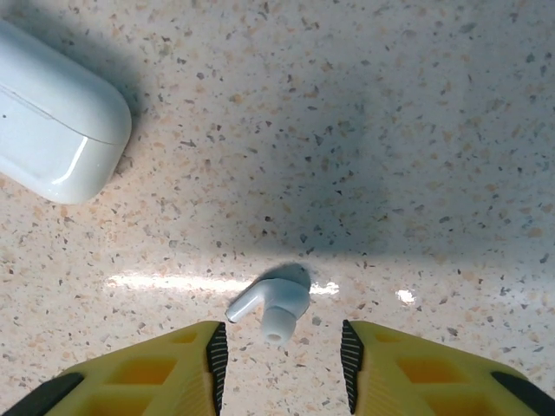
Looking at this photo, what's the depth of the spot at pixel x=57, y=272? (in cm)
Roughly 13.7cm.
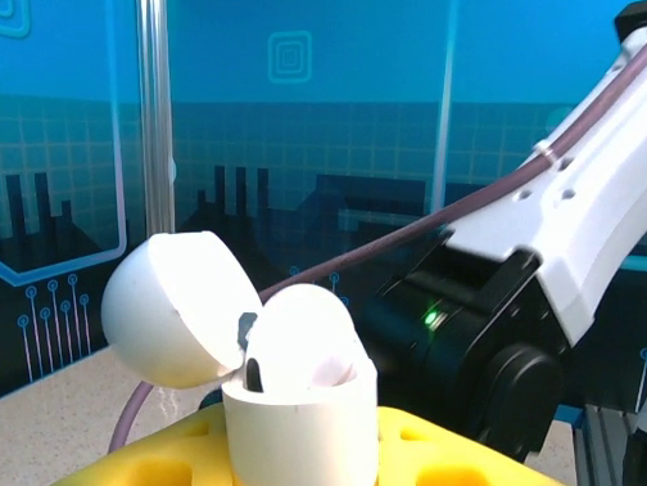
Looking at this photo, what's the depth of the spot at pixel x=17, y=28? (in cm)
Roughly 65.5cm.
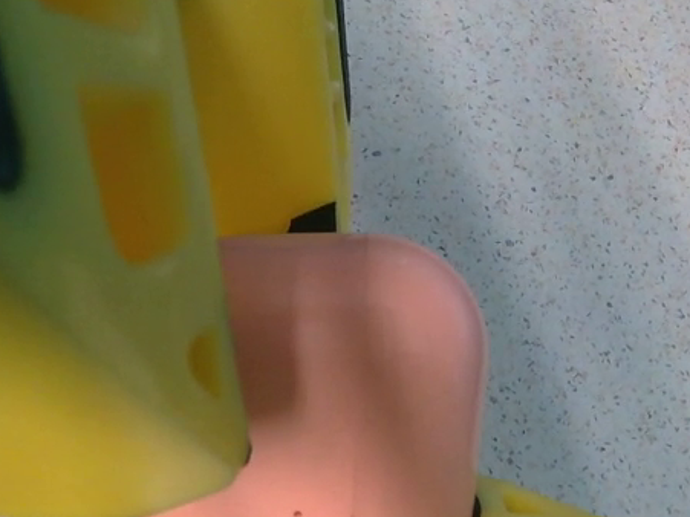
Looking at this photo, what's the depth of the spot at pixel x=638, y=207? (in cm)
Roughly 36.0cm.
